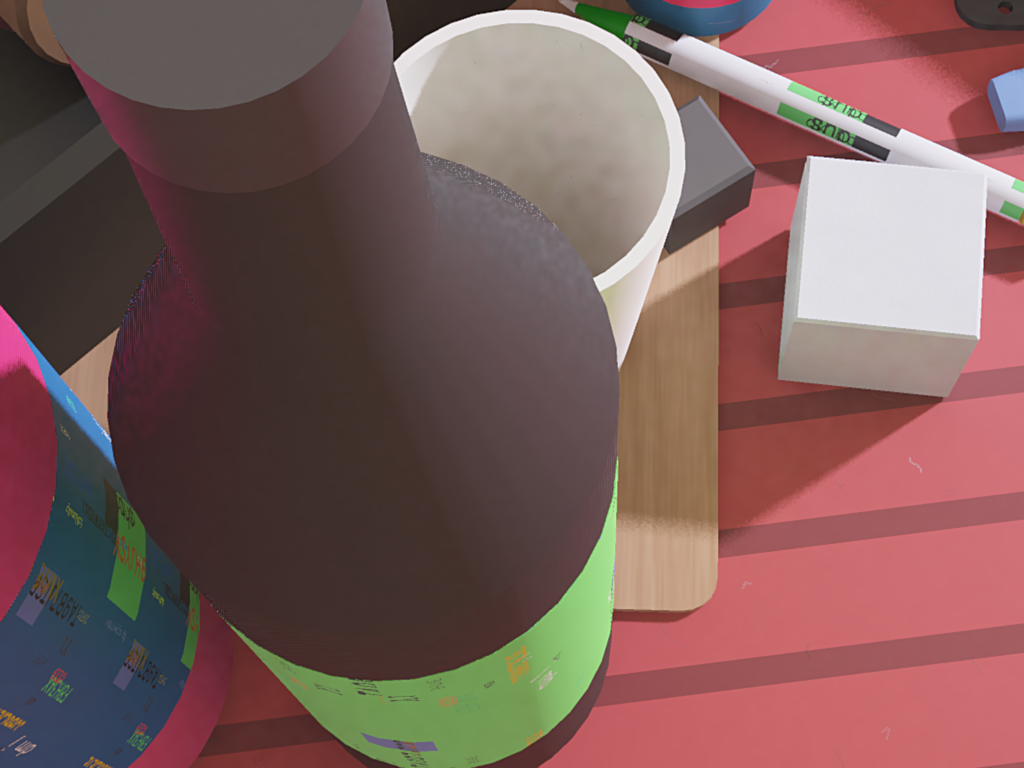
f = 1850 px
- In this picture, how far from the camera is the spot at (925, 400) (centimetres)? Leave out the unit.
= 46.6
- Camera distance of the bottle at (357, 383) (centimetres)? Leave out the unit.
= 22.4
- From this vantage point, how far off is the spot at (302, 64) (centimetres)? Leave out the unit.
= 16.1
